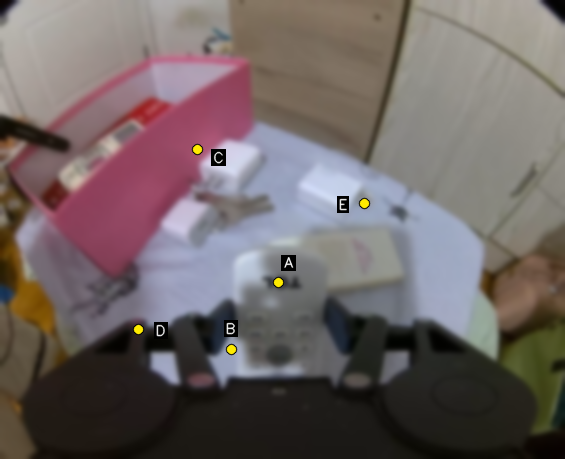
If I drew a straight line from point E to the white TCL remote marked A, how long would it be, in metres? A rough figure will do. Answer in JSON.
{"value_m": 0.20}

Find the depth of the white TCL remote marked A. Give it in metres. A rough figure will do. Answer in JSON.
{"value_m": 0.12}

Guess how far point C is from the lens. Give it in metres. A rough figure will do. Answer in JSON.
{"value_m": 0.28}

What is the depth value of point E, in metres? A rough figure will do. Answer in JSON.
{"value_m": 0.28}

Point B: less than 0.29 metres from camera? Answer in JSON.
{"value": true}

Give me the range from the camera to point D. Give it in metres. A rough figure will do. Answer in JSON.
{"value_m": 0.07}

